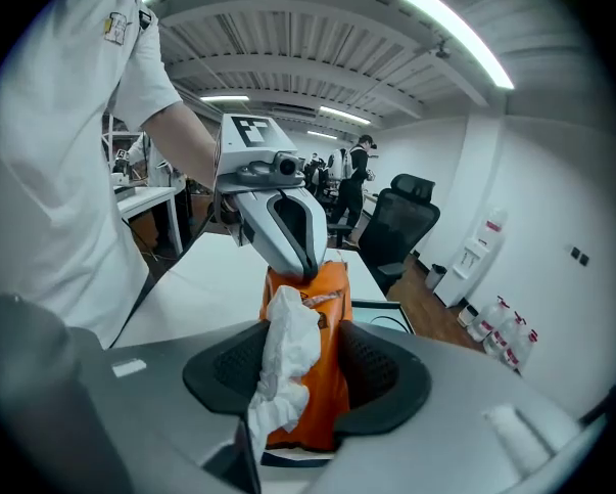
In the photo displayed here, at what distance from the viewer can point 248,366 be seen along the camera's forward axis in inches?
2.82

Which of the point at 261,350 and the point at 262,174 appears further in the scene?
the point at 262,174

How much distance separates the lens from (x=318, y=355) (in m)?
0.09

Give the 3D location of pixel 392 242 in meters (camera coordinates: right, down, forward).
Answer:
(0.526, -0.026, 0.892)

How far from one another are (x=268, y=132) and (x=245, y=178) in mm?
62

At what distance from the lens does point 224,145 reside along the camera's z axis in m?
0.11

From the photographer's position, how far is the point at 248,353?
0.07m

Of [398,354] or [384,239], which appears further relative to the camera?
[384,239]

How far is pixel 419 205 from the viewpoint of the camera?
778 millimetres

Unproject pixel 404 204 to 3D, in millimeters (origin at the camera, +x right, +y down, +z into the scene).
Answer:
(597, -266, 858)

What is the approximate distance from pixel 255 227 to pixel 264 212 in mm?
16

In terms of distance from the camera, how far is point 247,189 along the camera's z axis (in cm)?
12.8

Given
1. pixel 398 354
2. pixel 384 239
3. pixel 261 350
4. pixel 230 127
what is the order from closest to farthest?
pixel 398 354, pixel 261 350, pixel 230 127, pixel 384 239

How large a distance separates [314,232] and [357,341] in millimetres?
89

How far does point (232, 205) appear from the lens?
13.2cm

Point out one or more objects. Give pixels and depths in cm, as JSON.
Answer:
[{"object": "crumpled white tissue", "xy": [286, 347], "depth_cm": 8.2}, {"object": "office chair", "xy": [398, 229], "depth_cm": 86.9}, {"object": "pack", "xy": [327, 388], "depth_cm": 8.7}]

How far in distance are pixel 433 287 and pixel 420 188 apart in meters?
1.75

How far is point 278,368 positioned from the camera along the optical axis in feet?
0.25
